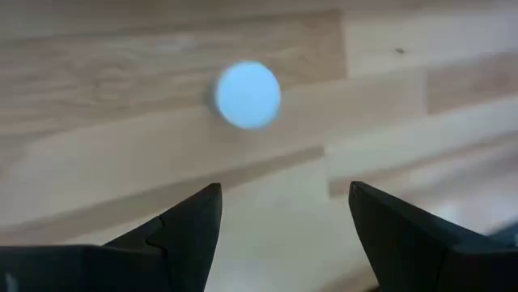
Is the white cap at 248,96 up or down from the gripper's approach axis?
Move the gripper up.
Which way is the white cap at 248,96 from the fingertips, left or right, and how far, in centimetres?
From here, 1.6 cm left.
